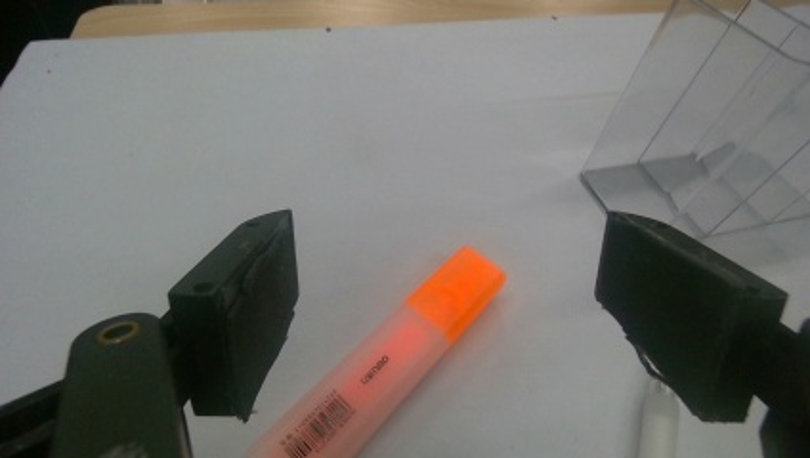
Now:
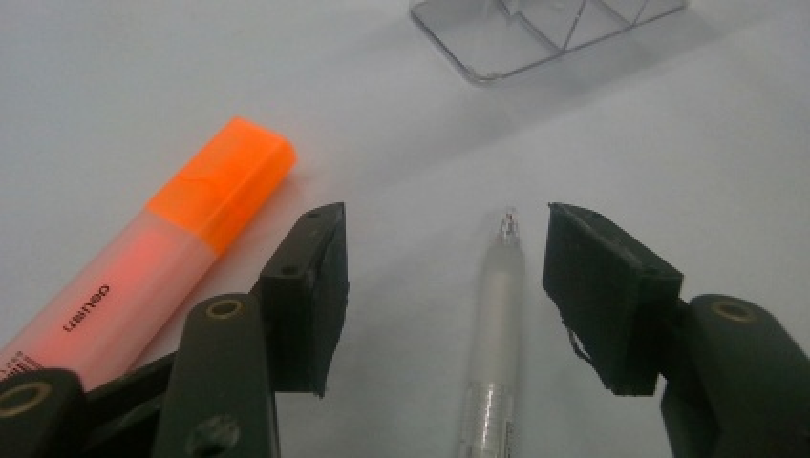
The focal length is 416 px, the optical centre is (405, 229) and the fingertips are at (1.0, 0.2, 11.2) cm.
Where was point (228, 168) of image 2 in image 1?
[463, 284]
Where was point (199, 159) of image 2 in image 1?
[443, 272]
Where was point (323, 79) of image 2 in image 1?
[513, 219]
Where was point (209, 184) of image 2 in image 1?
[450, 294]
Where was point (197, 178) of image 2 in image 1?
[442, 288]
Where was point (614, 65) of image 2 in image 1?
[750, 255]
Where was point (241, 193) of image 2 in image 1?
[473, 304]
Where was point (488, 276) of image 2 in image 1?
[647, 417]
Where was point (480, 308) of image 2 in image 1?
[640, 440]
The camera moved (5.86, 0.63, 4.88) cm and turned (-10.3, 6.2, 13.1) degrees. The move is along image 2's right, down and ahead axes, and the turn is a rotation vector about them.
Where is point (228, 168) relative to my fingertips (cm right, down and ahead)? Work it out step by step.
Same point in image 1: (463, 284)
Lens distortion: small
With the camera's turn undone = (463, 284) rotated by (10.3, -6.2, -13.1) degrees = (420, 200)
Shift in x = 420 - 228 = 192 px
Pixels from centre = 420 - 405 = 15 px
Depth = (focal length * move right - pixels from centre * move ahead) / shift = (416 * 5.86 - 15 * 4.88) / 192 = (2437.76 - 73.2) / 192 = 2364.56 / 192 = 12.3 cm
Right of the camera = (x - centre x) * depth / focal length = (228 - 405) * 12.3 / 416 = -5.2 cm
Down from the camera = (y - centre y) * depth / focal length = (168 - 229) * 12.3 / 416 = -1.8 cm
From the fingertips = (right, down, depth) - fingertips = (-5.2, -1.8, 12.3) - (1.0, 0.2, 11.2) = (-6.2, -2.0, 1.1) cm
If I closed now, would that point be between the fingertips? no
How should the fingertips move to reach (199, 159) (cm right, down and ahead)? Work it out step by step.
Same point in image 1: (443, 272)
Lens distortion: small
With the camera's turn undone = (443, 272) rotated by (10.3, -6.2, -13.1) degrees = (398, 193)
Shift in x = 398 - 199 = 199 px
Pixels from centre = 398 - 405 = -7 px
Depth = (focal length * move right - pixels from centre * move ahead) / shift = (416 * 5.86 - (-7) * 4.88) / 199 = (2437.76 - (-34.16)) / 199 = 2471.92 / 199 = 12.4 cm
Right of the camera = (x - centre x) * depth / focal length = (199 - 405) * 12.4 / 416 = -6.1 cm
Down from the camera = (y - centre y) * depth / focal length = (159 - 229) * 12.4 / 416 = -2.1 cm
From the fingertips = (right, down, depth) - fingertips = (-6.1, -2.1, 12.4) - (1.0, 0.2, 11.2) = (-7.1, -2.3, 1.2) cm
If I closed now, would that point be between the fingertips? no
